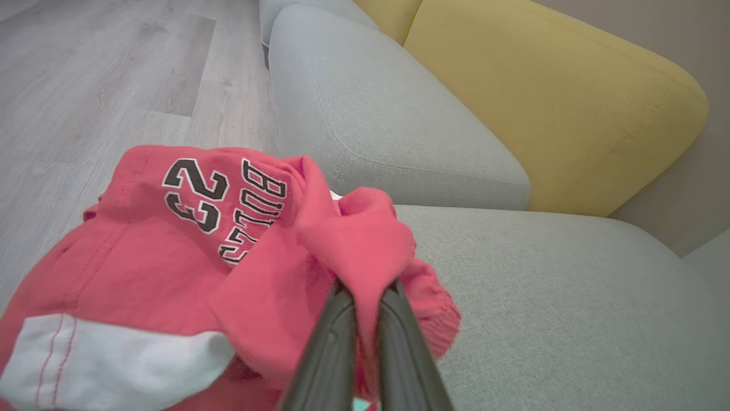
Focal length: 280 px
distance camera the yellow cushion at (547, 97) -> 72.8 centimeters
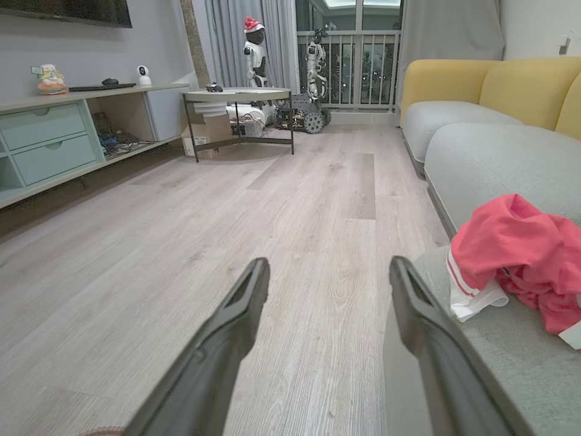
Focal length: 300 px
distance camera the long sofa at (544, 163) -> 79.3 centimeters
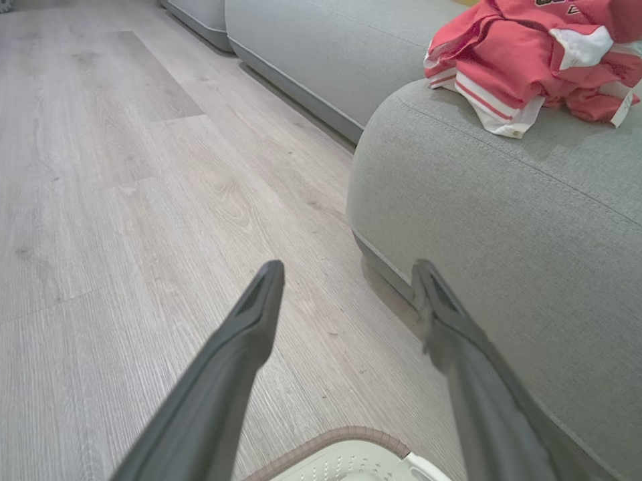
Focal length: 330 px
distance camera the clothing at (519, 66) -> 28.7 centimeters
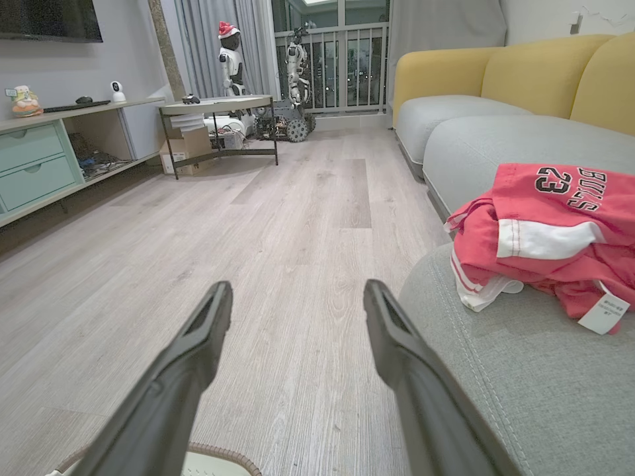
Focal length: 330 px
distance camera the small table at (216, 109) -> 217.4 centimeters
